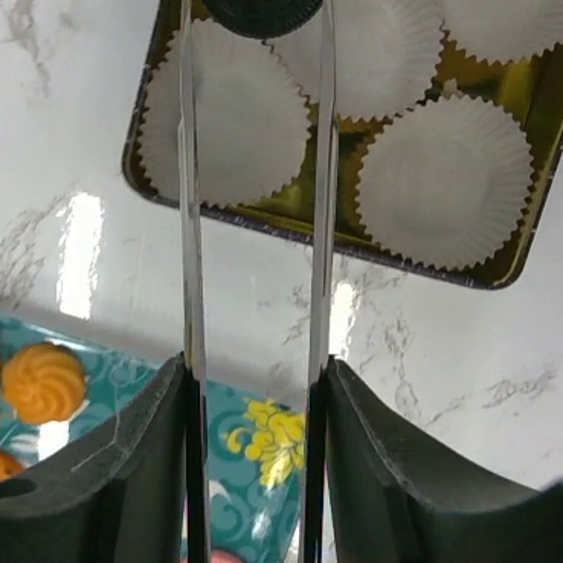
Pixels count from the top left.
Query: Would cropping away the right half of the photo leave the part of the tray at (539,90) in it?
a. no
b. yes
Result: a.
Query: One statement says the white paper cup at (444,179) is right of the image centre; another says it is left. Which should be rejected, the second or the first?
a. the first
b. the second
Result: b.
